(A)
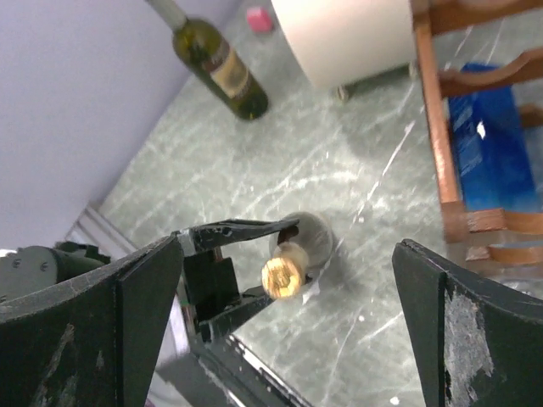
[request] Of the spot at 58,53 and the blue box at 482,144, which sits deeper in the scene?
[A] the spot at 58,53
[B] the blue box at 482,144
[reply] [A]
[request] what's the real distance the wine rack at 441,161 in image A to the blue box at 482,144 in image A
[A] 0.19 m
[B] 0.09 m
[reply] [A]
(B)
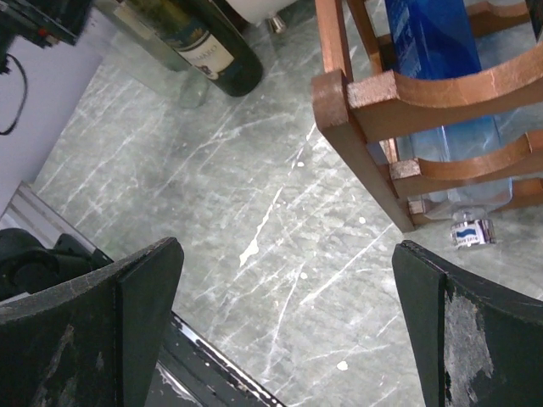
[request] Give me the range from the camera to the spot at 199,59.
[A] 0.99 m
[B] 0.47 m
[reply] [B]
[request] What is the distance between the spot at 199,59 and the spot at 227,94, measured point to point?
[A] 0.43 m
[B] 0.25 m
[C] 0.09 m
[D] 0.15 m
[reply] [C]
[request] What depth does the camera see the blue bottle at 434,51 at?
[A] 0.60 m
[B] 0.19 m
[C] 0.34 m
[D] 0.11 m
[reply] [C]
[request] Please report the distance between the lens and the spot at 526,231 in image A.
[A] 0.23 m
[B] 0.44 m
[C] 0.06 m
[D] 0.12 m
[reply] [A]
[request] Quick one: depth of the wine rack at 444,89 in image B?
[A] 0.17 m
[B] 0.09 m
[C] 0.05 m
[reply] [A]
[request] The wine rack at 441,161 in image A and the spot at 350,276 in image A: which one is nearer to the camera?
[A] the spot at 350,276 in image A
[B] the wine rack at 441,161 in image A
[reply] [B]
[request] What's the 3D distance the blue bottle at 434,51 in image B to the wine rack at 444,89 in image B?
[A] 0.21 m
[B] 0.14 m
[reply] [A]
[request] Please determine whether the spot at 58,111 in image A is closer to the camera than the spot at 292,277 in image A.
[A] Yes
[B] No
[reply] [B]
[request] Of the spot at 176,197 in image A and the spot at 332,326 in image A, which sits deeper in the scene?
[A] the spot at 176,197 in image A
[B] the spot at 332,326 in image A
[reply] [A]
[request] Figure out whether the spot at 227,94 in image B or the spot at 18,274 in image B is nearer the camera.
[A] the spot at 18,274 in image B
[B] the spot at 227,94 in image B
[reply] [A]
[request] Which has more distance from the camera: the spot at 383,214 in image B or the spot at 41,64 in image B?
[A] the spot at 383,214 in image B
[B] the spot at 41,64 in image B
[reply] [B]
